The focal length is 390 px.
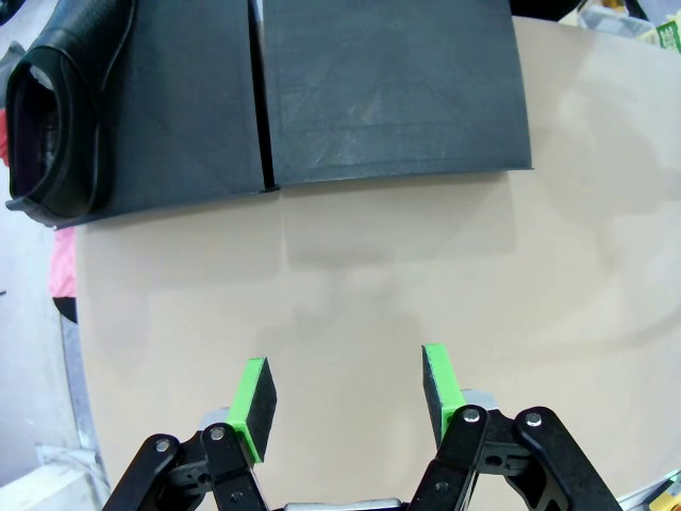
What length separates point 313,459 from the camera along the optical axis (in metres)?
0.337

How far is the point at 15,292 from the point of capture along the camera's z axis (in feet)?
4.159

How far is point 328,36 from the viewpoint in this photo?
27.2 centimetres

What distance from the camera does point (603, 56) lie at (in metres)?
0.360

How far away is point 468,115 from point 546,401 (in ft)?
0.930

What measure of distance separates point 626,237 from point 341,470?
387 mm

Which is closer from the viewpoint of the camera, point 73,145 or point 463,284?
point 73,145

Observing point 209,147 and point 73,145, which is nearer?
point 73,145

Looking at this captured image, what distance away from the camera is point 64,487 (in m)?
1.024

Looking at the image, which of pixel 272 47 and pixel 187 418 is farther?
pixel 187 418

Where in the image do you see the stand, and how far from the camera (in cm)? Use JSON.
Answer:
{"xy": [393, 97], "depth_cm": 28.3}

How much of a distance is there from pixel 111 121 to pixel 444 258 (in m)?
0.323

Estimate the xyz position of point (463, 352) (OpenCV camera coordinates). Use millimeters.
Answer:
(112, 85, 342)

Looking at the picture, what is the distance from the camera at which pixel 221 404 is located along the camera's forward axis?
0.343m

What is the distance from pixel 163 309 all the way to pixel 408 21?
34.2 centimetres

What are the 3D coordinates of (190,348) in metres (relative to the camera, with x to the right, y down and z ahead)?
(-0.146, 0.084, 0.347)

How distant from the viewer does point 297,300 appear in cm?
34.9

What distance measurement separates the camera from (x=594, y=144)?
35.3 cm
